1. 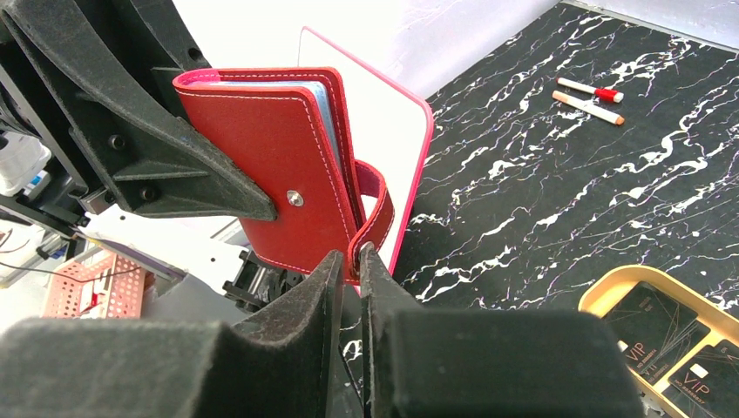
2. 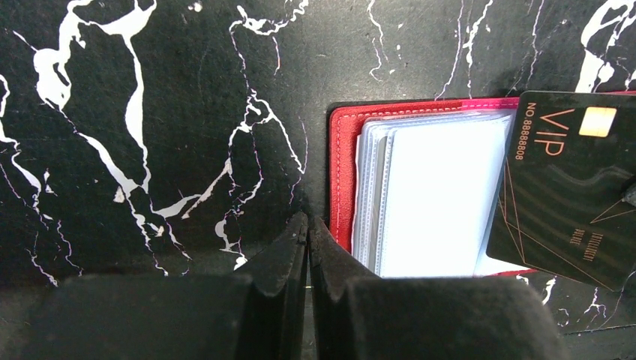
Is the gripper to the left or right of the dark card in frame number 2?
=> left
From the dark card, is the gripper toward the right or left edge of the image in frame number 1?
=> left
